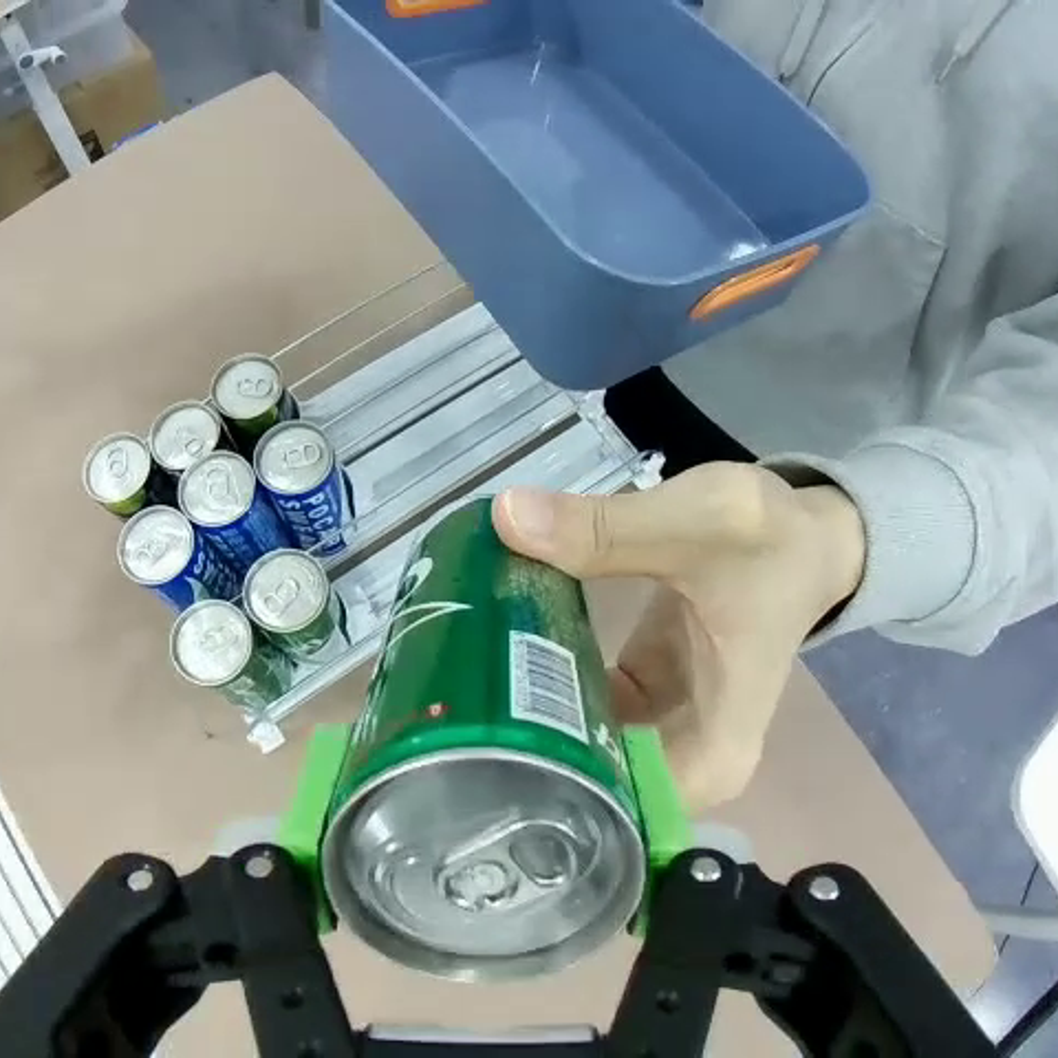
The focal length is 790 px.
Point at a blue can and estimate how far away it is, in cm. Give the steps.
Position in the image: (236, 519)
Edges: (199, 531), (261, 492)
Apparent size = √((261 − 199)² + (531 − 492)²) = 73 px
Physical size ≈ 4.6 cm
Depth = focal length × physical size ÷ apparent size = 790 × 4.6 ÷ 73 = 49.8 cm
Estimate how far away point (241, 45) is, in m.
2.02
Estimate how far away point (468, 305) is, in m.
0.69
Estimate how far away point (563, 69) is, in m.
0.47
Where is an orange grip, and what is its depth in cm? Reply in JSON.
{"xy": [765, 276], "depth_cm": 33.7}
